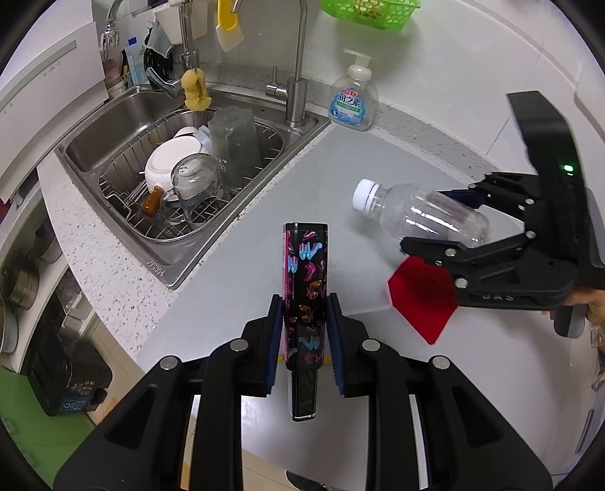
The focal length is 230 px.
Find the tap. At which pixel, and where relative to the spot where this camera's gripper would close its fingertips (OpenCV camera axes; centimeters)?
(295,94), offset (-1.1, -28.5, 20.1)

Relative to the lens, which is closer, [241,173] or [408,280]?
[408,280]

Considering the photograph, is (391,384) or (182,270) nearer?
(391,384)

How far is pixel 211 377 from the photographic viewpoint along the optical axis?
2.39 inches

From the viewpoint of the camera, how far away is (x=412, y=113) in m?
0.35

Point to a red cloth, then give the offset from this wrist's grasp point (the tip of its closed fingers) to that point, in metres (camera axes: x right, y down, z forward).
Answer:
[424,298], offset (0.135, 0.026, 0.097)

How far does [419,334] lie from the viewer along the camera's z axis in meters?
0.21

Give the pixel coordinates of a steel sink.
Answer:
(114, 136)

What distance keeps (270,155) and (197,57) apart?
31.6 cm

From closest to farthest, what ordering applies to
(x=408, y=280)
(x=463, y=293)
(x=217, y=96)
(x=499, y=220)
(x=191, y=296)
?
(x=463, y=293) < (x=191, y=296) < (x=408, y=280) < (x=499, y=220) < (x=217, y=96)

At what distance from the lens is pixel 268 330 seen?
9.2 cm

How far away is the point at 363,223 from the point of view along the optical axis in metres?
0.28

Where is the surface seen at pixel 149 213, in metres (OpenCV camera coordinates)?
(-0.249, -0.050, 0.320)

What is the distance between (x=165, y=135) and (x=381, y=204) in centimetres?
49.8

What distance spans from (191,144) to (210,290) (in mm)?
298

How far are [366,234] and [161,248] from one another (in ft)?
0.82

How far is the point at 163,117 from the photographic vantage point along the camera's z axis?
39.9cm

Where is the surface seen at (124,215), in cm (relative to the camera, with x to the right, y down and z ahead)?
(-26.4, -4.3, 26.9)

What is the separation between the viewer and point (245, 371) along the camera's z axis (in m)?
0.07

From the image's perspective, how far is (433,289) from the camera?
233 mm

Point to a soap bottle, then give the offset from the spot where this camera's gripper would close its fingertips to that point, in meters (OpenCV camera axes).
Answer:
(354, 102), offset (0.091, -0.283, 0.213)
